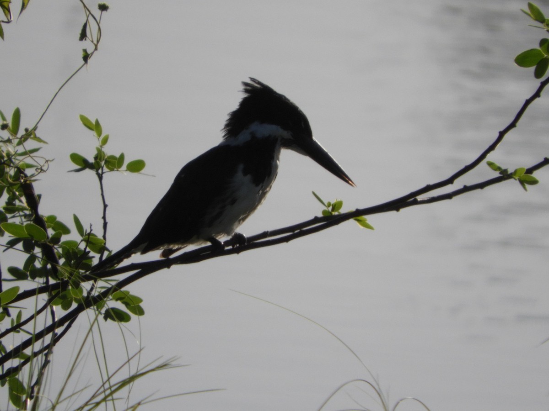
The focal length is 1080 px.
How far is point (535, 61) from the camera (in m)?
0.688
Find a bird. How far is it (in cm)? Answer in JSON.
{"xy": [228, 176], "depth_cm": 95.0}
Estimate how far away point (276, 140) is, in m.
0.994
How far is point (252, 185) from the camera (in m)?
0.951
